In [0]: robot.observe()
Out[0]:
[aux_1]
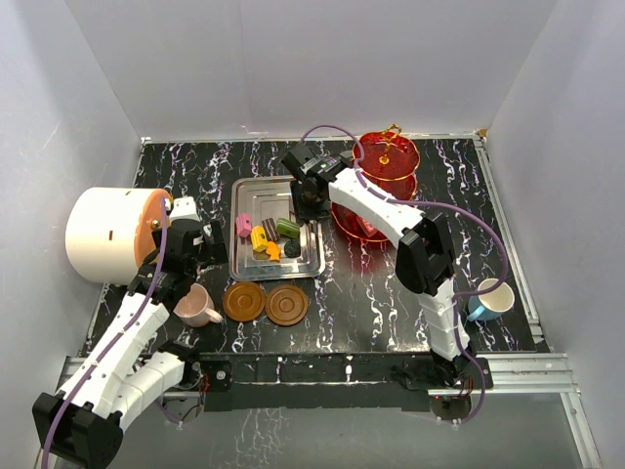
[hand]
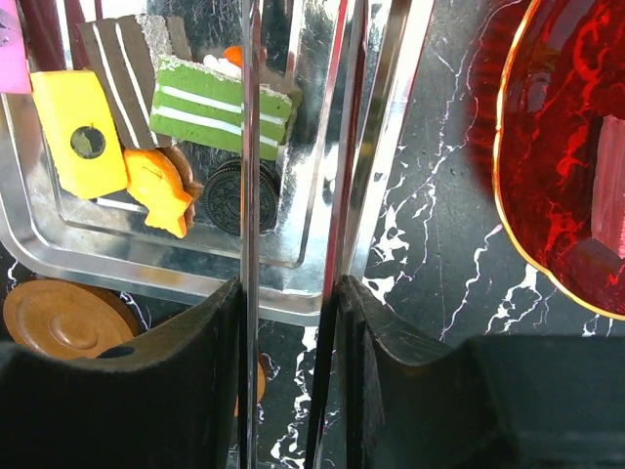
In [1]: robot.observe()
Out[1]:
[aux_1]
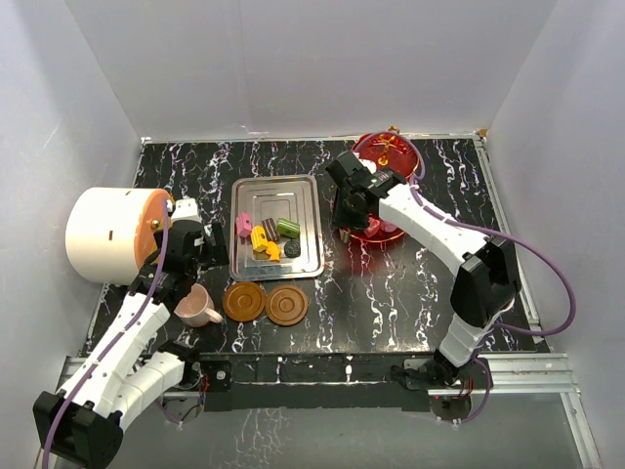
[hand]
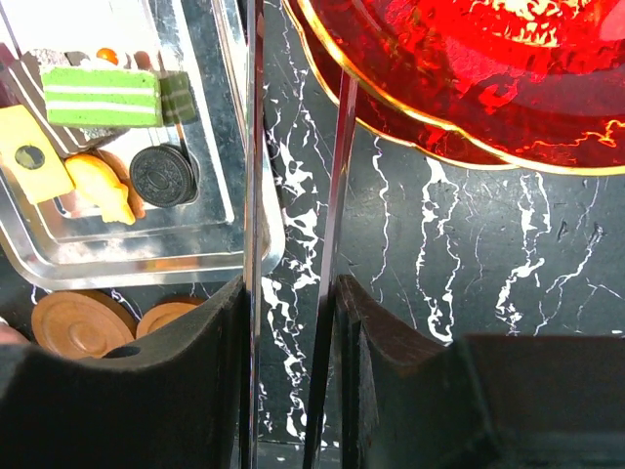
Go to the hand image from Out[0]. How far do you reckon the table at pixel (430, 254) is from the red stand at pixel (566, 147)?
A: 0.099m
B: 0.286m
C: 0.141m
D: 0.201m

A

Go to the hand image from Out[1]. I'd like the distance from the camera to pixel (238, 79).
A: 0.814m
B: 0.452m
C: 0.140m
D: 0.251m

D

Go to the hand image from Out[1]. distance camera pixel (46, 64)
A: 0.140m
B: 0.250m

B

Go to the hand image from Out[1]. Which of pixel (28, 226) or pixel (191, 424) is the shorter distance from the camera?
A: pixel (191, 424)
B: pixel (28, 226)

A

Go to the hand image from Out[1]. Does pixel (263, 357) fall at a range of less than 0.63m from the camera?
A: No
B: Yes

B

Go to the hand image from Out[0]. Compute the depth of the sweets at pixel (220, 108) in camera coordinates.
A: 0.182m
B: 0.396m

A

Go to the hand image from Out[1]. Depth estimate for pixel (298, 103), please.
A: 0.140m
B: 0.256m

B

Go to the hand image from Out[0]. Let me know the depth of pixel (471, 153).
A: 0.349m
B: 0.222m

B

